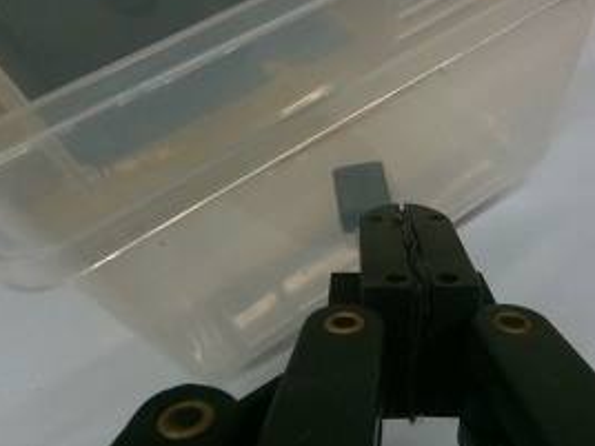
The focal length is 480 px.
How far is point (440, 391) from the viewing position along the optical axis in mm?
78

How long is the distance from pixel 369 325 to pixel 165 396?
29 mm

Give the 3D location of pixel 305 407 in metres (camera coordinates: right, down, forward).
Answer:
(0.001, 0.022, 0.056)

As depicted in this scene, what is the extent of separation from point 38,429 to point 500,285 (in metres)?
0.139

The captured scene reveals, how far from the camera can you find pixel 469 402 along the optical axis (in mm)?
74

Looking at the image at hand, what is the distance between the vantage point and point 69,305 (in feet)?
0.550

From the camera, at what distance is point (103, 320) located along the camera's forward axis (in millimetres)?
161

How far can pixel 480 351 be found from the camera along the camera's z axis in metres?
0.067

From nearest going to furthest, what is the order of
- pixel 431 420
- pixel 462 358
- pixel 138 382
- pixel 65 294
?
1. pixel 462 358
2. pixel 431 420
3. pixel 138 382
4. pixel 65 294

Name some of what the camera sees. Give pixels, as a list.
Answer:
- drawer (218, 132)

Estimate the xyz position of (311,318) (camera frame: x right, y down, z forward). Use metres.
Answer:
(0.002, 0.014, 0.073)

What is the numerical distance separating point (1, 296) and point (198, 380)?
0.083m

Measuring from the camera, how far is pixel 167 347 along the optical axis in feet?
0.484

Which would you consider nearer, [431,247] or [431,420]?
[431,247]

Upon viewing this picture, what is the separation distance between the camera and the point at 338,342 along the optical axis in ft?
0.222

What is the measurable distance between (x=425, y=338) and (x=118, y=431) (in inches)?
3.96

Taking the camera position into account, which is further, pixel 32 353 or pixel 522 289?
pixel 32 353

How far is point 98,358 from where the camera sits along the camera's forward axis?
0.153 m
